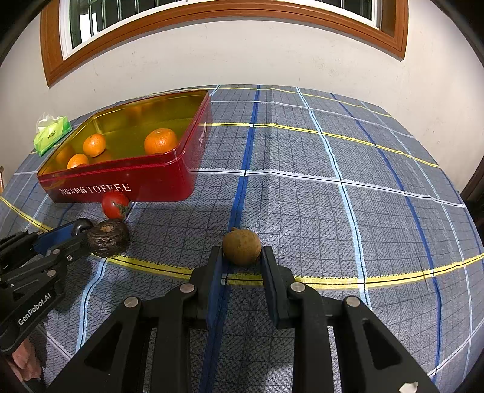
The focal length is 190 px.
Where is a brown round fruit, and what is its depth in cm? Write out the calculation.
Location: (241, 245)
Edges: (222, 245), (261, 249)
Span in pixels = √((261 - 222)² + (249 - 245)²) = 39 px
Real span ≈ 2.5 cm
Depth = focal length × real span / span in pixels = 190 × 2.5 / 39 = 12.2 cm
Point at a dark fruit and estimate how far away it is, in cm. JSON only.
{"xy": [108, 239], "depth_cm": 11.0}
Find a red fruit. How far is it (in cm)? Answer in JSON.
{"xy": [115, 203], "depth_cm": 13.6}
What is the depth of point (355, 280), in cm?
11.3
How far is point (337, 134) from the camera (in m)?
0.252
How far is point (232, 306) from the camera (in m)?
0.108
